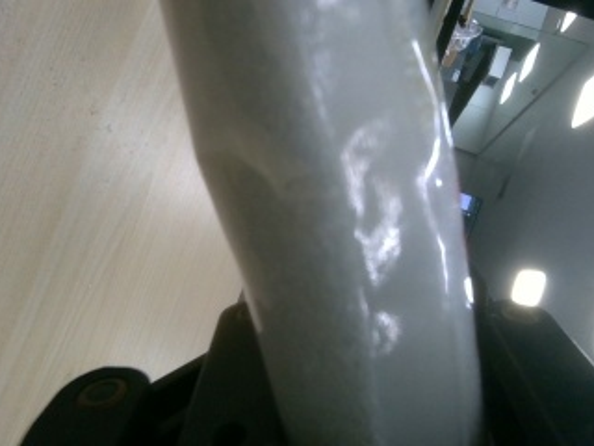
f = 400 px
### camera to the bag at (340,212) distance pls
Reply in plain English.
That's 60 mm.

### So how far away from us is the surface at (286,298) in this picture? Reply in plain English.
Somewhere near 62 mm.

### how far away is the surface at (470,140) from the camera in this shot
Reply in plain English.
I'd say 3250 mm.

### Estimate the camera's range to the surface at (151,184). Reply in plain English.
It's roughly 293 mm from the lens.

